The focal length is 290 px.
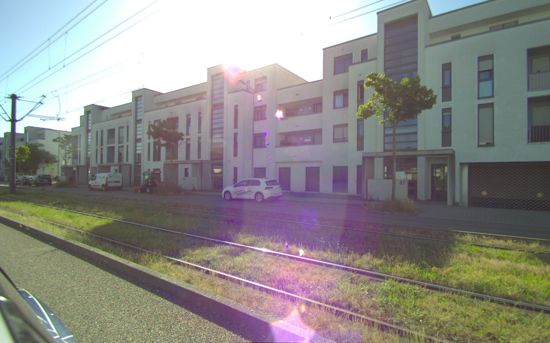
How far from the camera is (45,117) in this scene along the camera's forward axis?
21.9 meters

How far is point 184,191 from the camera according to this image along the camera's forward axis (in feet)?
78.9

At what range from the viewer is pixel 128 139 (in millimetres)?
41106

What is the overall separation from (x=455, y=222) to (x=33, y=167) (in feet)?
238

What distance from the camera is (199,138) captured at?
3233cm

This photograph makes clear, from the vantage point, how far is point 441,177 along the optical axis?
22968 mm

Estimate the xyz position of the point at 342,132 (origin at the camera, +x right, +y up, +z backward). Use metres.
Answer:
(5.99, 3.09, -23.85)

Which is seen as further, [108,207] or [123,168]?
[123,168]

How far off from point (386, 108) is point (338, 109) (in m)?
10.6

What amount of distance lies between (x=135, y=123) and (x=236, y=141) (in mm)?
19726

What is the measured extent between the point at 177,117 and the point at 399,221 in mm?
30700

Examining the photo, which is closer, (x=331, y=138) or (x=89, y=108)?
(x=331, y=138)

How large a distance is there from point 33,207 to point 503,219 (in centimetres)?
1916

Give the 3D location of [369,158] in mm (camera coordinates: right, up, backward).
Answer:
(6305, 765, -18183)

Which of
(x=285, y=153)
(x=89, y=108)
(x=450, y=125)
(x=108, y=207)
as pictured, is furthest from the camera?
(x=89, y=108)

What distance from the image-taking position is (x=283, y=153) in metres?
27.3

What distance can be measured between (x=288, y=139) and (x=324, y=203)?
13.8 m

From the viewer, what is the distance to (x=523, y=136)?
15740mm

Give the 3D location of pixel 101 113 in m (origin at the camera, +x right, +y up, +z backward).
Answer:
(-29.03, 9.52, -49.05)

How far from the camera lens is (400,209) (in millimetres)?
12836

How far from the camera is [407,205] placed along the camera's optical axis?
1297 centimetres

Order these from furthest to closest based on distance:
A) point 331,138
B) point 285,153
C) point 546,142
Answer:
point 285,153, point 331,138, point 546,142
